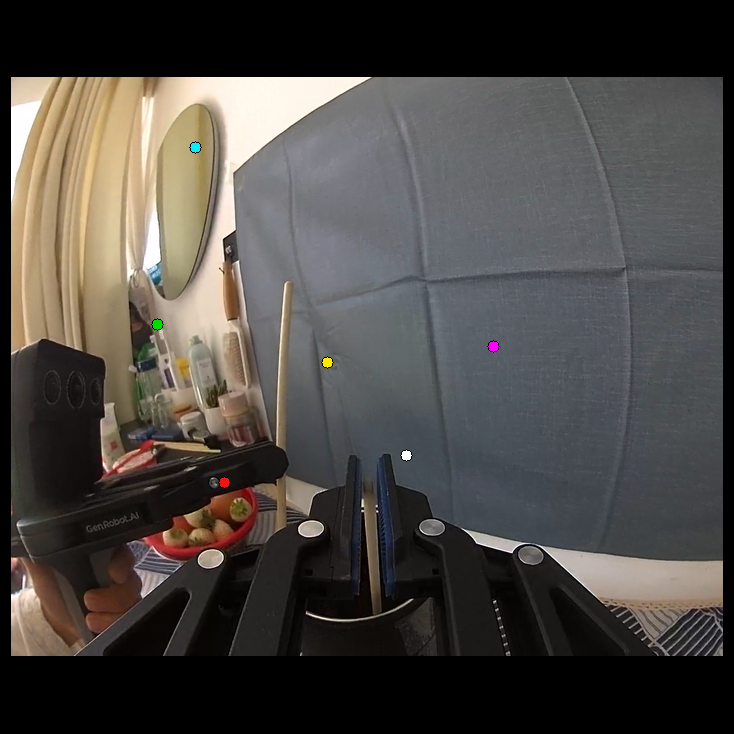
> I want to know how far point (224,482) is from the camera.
13.4 centimetres.
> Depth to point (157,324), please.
94.4 centimetres.
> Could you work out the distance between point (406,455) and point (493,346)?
18.1 centimetres.
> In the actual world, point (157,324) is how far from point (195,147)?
61.4 centimetres.
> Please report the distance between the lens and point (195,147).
59.1 centimetres.
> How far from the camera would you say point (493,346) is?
29.8 centimetres.
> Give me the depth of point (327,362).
45.3 centimetres.
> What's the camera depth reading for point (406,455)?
39.8 centimetres.
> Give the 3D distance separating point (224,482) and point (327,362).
32.5 centimetres.
